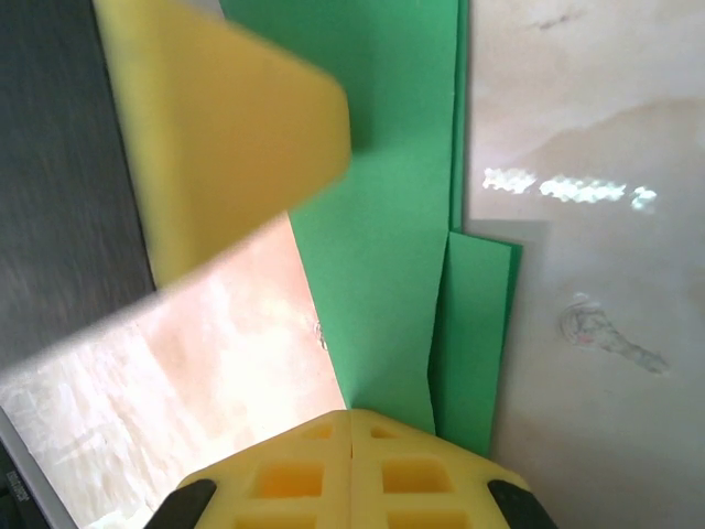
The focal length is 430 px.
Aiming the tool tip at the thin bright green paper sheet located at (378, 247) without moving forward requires 0.4 centimetres right and 4.1 centimetres up.
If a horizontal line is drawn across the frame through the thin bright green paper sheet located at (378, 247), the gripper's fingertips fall below it.
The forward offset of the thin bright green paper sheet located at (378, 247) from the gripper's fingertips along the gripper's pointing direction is 0.6 centimetres.
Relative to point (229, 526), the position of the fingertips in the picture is higher.
